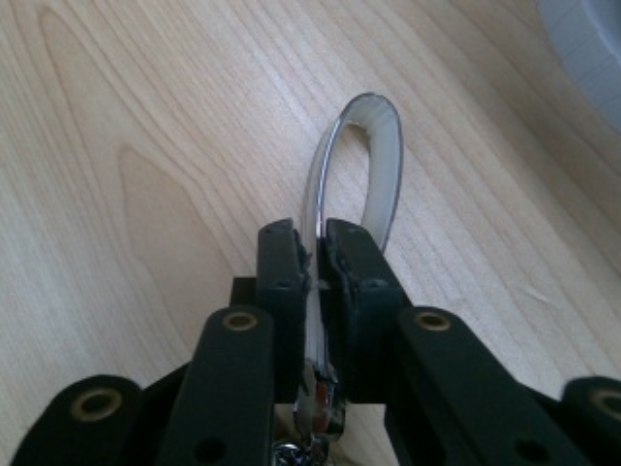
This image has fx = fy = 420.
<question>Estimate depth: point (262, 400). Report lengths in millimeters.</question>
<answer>54</answer>
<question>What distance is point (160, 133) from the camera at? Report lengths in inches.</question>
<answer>5.0</answer>
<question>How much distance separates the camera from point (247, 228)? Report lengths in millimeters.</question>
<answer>124</answer>
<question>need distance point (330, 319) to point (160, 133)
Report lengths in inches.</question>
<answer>3.2</answer>
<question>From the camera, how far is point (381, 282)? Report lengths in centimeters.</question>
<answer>7.5</answer>
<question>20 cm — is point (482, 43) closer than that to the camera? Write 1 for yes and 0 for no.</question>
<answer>1</answer>
